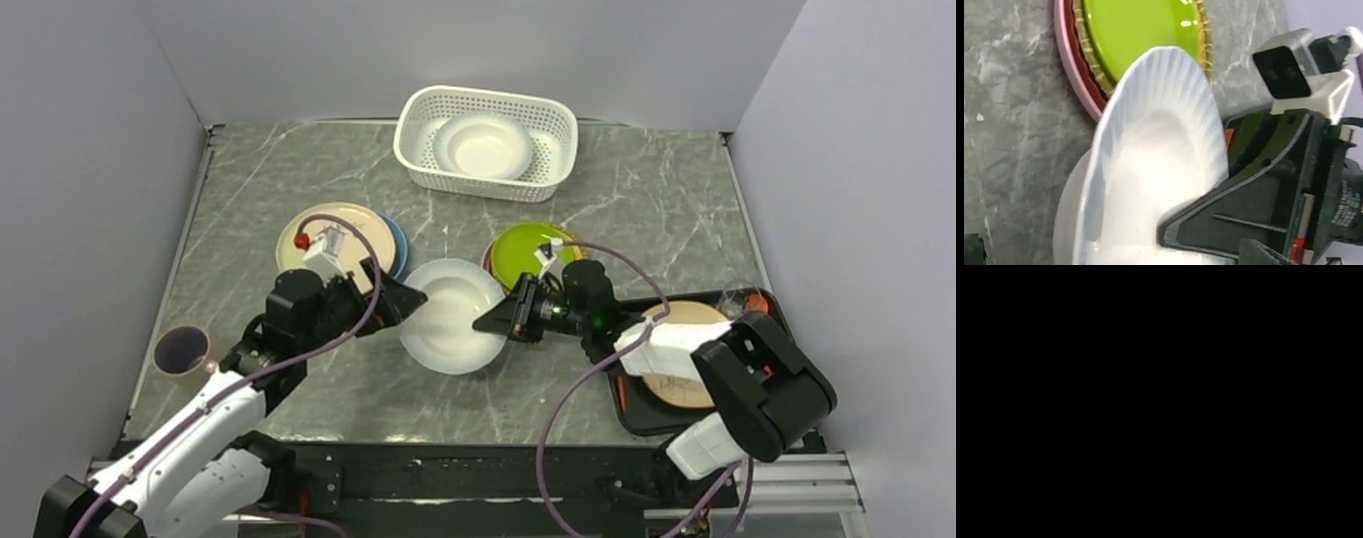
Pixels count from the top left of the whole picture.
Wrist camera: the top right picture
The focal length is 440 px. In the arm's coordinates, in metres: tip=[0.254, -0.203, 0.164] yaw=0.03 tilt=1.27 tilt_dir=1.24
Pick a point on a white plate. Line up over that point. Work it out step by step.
White plate: pixel (1152, 248)
Where the gripper would land: (1101, 248)
Offset right in the picture ≈ 0.093 m
Offset up in the picture ≈ 0.011 m
Picture right, in the arm's axes = (cos(yaw), sin(yaw)) = (cos(0.03), sin(0.03)) = (1.000, 0.030)
Picture up, in the arm's axes = (-sin(yaw), cos(yaw)) = (-0.030, 1.000)
Move = offset right * picture right + offset up * picture up = 0.093 * (1.000, 0.030) + 0.011 * (-0.030, 1.000) = (0.093, 0.014) m
Target = tip + move = (0.254, -0.203) + (0.093, 0.014) = (0.347, -0.189) m
Length of the move = sqrt(0.093^2 + 0.014^2) = 0.094 m
Lined up before moving (within 0.02 m)? 0.094 >= 0.02, so no
